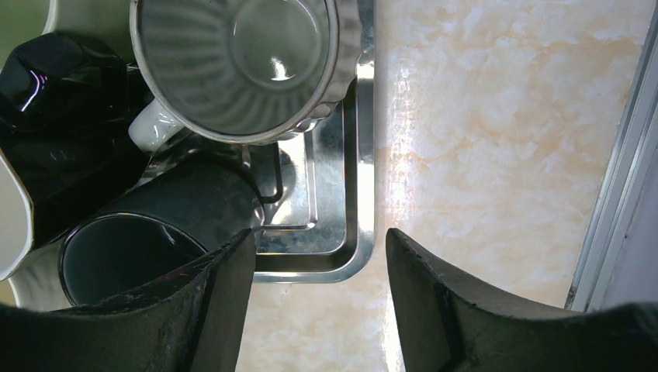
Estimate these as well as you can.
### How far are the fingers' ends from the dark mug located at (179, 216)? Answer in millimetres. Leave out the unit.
71

